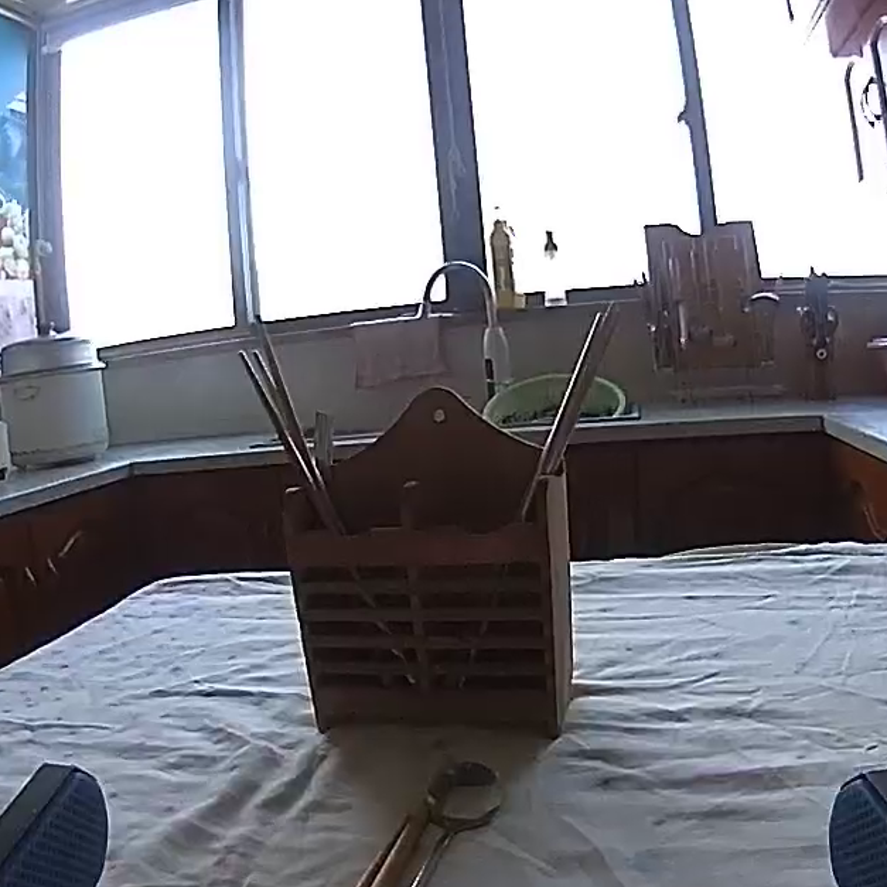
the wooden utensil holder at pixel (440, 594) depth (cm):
46.4
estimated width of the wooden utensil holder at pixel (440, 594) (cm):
15.4
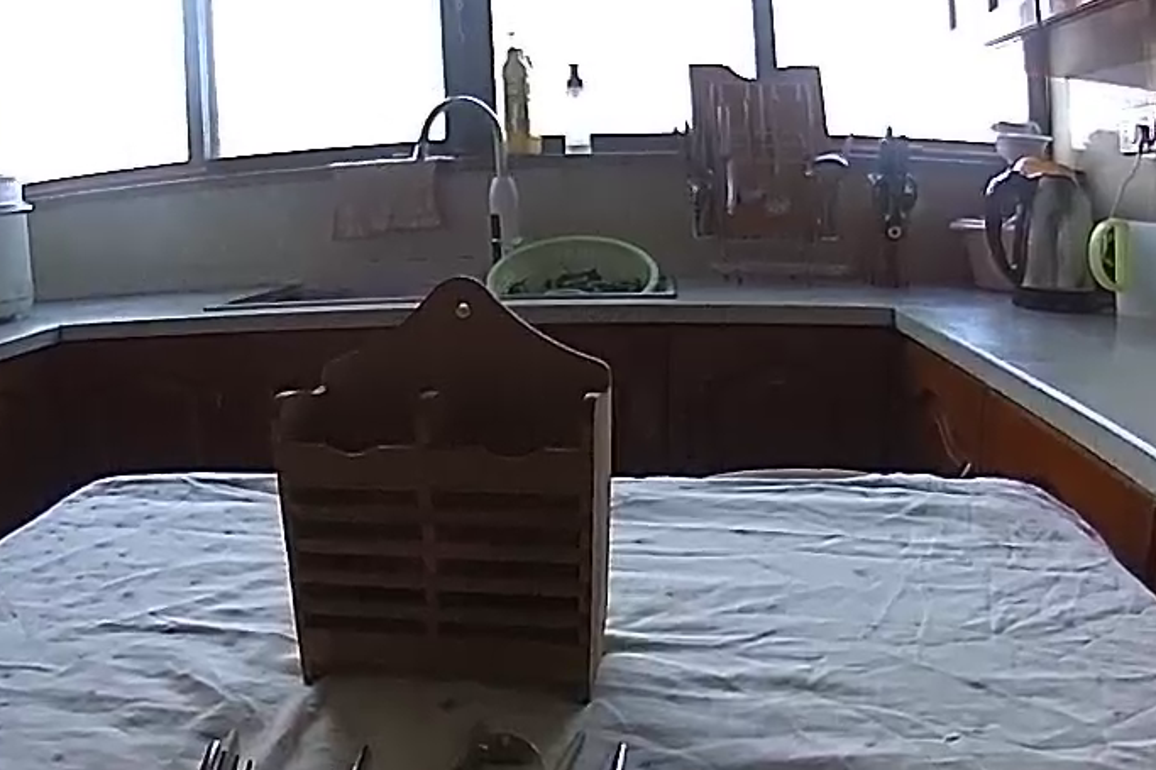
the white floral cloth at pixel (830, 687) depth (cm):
45.8
